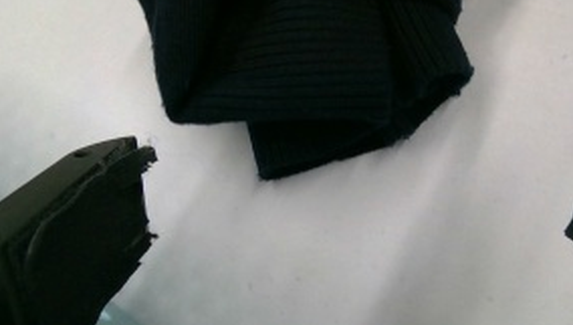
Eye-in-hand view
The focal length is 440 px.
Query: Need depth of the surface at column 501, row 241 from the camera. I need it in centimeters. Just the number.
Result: 15.9
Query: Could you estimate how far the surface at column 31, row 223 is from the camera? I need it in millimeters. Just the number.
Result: 67
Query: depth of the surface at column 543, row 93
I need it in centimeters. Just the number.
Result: 17.1
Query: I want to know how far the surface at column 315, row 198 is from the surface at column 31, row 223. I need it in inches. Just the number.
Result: 4.9
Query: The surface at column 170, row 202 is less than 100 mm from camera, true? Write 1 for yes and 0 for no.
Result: 0
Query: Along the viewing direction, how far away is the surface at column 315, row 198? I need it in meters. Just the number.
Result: 0.182
